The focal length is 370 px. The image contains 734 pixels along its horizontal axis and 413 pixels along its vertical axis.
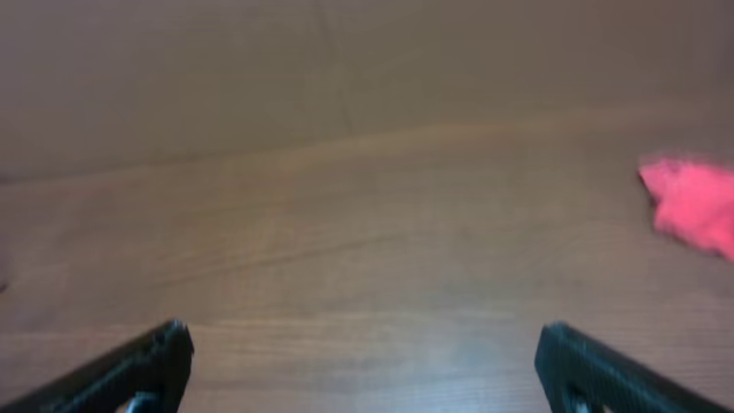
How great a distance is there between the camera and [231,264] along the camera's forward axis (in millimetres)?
538

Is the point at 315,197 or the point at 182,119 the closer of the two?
the point at 315,197

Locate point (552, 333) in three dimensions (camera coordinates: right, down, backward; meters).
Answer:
(0.045, 0.031, -0.089)

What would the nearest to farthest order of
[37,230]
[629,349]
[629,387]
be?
1. [629,387]
2. [629,349]
3. [37,230]

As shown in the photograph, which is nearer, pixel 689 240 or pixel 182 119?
pixel 689 240

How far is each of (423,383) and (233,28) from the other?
0.564 m

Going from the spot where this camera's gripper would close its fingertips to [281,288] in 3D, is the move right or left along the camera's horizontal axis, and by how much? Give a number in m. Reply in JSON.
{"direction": "left", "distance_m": 0.108}

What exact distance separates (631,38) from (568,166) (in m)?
0.224

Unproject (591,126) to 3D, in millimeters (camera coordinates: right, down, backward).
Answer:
(368, -127, -598)

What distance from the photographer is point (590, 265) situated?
427 mm

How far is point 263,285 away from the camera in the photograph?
49.9 centimetres

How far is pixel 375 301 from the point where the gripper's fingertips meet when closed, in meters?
0.364

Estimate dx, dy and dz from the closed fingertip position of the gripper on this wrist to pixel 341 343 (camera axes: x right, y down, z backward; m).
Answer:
(-0.025, 0.121, -0.324)

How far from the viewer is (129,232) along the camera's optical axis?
2.091 ft

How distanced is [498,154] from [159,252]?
559 millimetres

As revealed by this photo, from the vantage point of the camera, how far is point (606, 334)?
0.370 metres

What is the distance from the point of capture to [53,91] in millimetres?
674

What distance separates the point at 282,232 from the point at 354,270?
0.141 meters

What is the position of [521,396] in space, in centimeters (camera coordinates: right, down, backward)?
(14.8, 18.0, -34.7)

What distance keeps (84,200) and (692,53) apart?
110.4 centimetres

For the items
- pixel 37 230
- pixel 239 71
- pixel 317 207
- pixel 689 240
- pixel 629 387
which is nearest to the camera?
pixel 629 387

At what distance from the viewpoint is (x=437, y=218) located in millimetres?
523

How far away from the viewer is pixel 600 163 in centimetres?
53.6

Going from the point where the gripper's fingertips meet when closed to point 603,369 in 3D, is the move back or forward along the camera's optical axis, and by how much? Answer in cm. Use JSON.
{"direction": "back", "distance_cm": 2.5}

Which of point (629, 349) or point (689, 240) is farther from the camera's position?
point (689, 240)

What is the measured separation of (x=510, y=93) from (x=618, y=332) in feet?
1.358

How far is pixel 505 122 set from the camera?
0.650 meters
